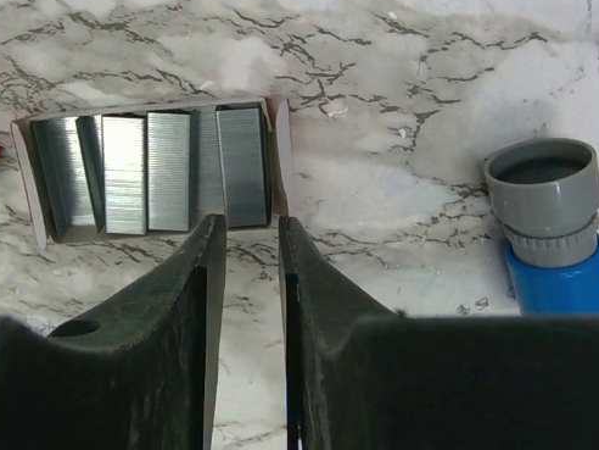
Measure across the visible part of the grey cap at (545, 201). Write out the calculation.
Physical size ≈ 3.8 cm
Opposite edges: (537, 139), (555, 266)
Size in pixels = sqrt((555 - 537)^2 + (266 - 139)^2) = 128 px
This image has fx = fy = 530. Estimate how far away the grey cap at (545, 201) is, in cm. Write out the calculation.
Depth = focal length * physical size / size in pixels = 530 * 3.8 / 128 = 15.7 cm
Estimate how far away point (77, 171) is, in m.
0.158
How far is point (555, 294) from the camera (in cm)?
15.5
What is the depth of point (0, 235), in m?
0.169
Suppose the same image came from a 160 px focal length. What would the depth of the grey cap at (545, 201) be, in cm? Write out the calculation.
Depth = focal length * physical size / size in pixels = 160 * 3.8 / 128 = 4.8 cm
